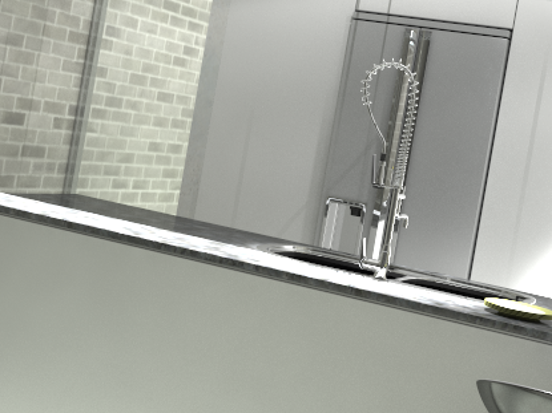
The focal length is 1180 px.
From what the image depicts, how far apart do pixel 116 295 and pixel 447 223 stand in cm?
199

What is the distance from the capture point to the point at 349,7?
5697 mm

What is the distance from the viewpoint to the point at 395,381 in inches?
144

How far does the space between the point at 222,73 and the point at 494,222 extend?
1.54 m

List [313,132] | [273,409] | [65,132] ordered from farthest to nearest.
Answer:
[65,132] → [313,132] → [273,409]

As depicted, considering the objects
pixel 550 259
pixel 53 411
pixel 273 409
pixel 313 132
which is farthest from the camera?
pixel 313 132

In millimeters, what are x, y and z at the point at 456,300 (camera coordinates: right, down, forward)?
(567, 294, 3808)

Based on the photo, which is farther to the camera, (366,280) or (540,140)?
(540,140)

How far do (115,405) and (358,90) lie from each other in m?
2.24

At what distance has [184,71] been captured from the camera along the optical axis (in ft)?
22.2

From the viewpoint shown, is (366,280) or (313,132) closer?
(366,280)

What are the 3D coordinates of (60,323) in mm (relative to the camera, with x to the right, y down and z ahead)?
(-751, 407, 4103)

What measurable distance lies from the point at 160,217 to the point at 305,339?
1199 mm

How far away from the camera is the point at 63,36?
674 centimetres

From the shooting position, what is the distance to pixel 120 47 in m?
6.91

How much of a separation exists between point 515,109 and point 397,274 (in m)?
1.33

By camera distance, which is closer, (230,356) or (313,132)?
(230,356)

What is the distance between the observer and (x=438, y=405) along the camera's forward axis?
361cm

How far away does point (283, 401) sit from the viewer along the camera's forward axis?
3793 millimetres

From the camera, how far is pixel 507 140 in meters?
5.42

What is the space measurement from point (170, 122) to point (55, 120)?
0.69 meters

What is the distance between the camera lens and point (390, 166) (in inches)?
219

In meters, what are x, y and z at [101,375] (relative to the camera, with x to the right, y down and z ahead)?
(-0.60, 0.57, 4.04)
